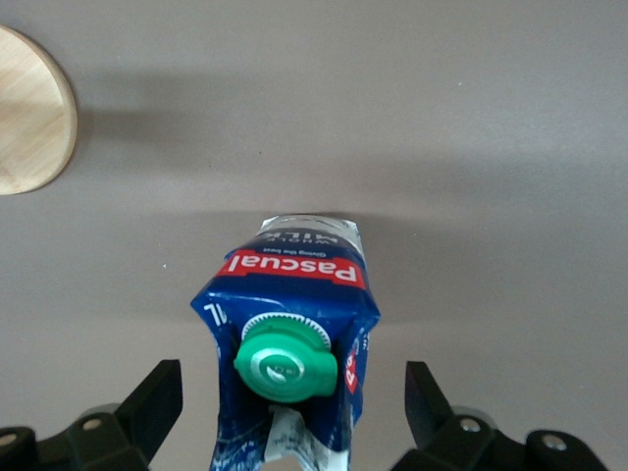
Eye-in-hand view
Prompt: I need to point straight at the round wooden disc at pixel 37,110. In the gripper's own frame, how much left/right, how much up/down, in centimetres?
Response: 19.9 centimetres to the left; 14.8 centimetres up.

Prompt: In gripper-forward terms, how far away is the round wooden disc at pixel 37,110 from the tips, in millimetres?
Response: Roughly 131 millimetres.

